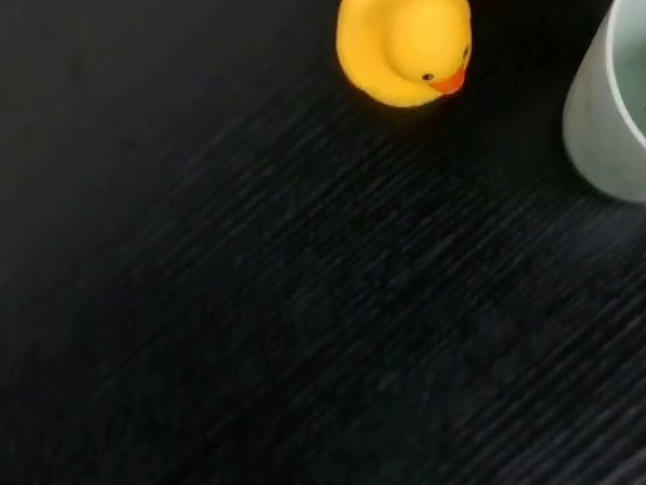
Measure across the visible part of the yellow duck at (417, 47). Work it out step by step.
Real size ≈ 4.9 cm
Edges: (337, 47), (471, 47)
Size in pixels = 471 - 337 = 134 px
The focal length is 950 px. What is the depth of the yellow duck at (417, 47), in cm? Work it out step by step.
Depth = focal length · real size / size in pixels = 950 · 4.9 / 134 = 34.7 cm
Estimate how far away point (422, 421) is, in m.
0.36
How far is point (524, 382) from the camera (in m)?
0.35
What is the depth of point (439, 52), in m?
0.33
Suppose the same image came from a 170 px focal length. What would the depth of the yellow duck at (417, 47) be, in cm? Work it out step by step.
Depth = focal length · real size / size in pixels = 170 · 4.9 / 134 = 6.2 cm
